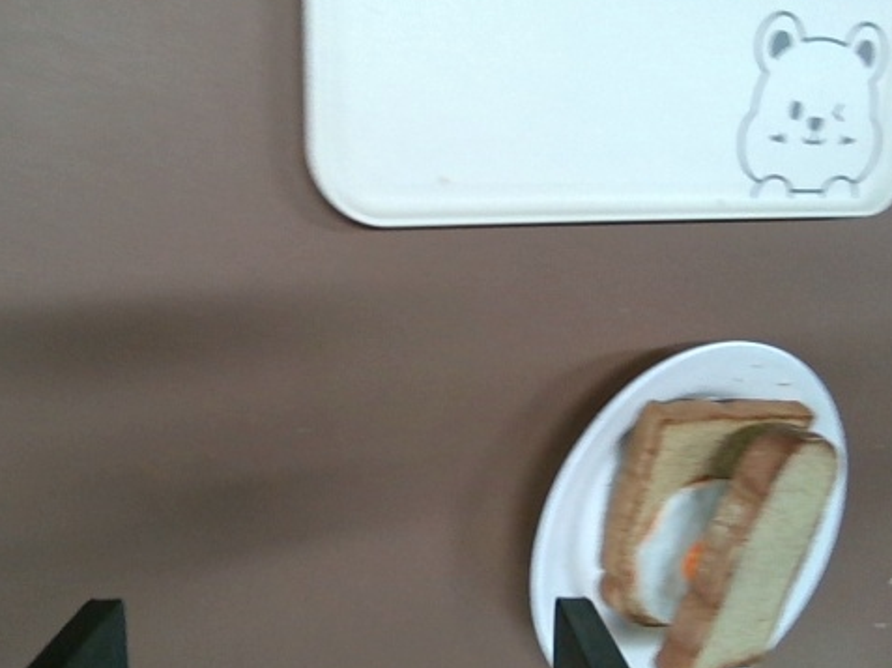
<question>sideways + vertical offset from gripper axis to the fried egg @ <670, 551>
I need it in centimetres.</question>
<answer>right by 16.5 centimetres and down by 7.4 centimetres</answer>
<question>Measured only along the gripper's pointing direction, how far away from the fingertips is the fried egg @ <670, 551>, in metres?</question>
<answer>about 0.227 metres</answer>
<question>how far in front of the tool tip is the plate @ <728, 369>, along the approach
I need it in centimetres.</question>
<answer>about 23.4 centimetres</answer>
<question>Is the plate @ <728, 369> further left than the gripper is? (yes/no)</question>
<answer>no</answer>
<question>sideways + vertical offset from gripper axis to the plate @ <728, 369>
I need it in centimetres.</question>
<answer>right by 19.6 centimetres and up by 2.5 centimetres</answer>
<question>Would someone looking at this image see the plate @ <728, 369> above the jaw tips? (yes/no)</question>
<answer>yes</answer>
